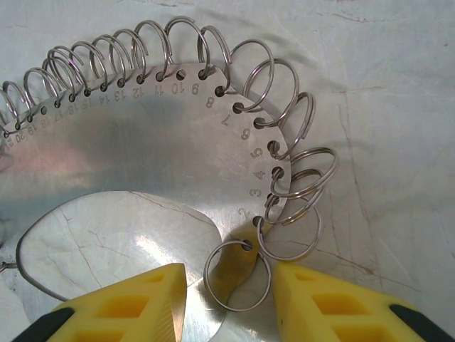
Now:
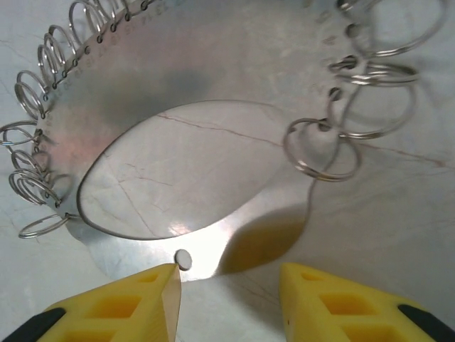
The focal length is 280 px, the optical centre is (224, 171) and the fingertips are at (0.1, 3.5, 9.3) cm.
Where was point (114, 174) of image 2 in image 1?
[75, 239]
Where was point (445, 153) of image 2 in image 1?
[374, 263]
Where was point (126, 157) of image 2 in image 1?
[88, 223]
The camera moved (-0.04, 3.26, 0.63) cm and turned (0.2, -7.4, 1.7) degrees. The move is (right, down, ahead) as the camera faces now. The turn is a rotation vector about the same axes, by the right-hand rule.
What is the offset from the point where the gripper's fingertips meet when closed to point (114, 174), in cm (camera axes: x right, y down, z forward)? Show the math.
Match in image 1: (75, 239)
Lens distortion: small
Without the rotation = (75, 239) rotated by (-0.2, 7.4, -1.7) degrees = (120, 240)
Parallax in y = 240 - 174 = 66 px
Pixels from centre = 240 - 171 = 69 px
Depth = (focal length · move down - pixels from centre · move ahead) / parallax = (280 · 3.26 - 69 · 0.63) / 66 = (912.8 - 43.47) / 66 = 869.33 / 66 = 13.2 cm
Right of the camera = (x - centre x) · depth / focal length = (114 - 224) · 13.2 / 280 = -5.2 cm
Down from the camera = (y - centre y) · depth / focal length = (174 - 171) · 13.2 / 280 = 0.1 cm
From the fingertips = (right, down, depth) - fingertips = (-5.2, 0.1, 13.2) - (0.1, 3.5, 9.3) = (-5.3, -3.4, 3.9) cm
Would closing now pinch that exact spot? no
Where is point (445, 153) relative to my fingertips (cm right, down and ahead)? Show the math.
Match in image 1: (374, 263)
Lens distortion: small
Without the rotation = (374, 263) rotated by (-0.2, 7.4, -1.7) degrees = (428, 266)
Parallax in y = 266 - 153 = 113 px
Pixels from centre = 266 - 171 = 95 px
Depth = (focal length · move down - pixels from centre · move ahead) / parallax = (280 · 3.26 - 95 · 0.63) / 113 = (912.8 - 59.85) / 113 = 852.95 / 113 = 7.5 cm
Right of the camera = (x - centre x) · depth / focal length = (445 - 224) · 7.5 / 280 = 5.9 cm
Down from the camera = (y - centre y) · depth / focal length = (153 - 171) · 7.5 / 280 = -0.5 cm
From the fingertips = (right, down, depth) - fingertips = (5.9, -0.5, 7.5) - (0.1, 3.5, 9.3) = (5.8, -4.0, -1.8) cm
Would closing now pinch that exact spot? no
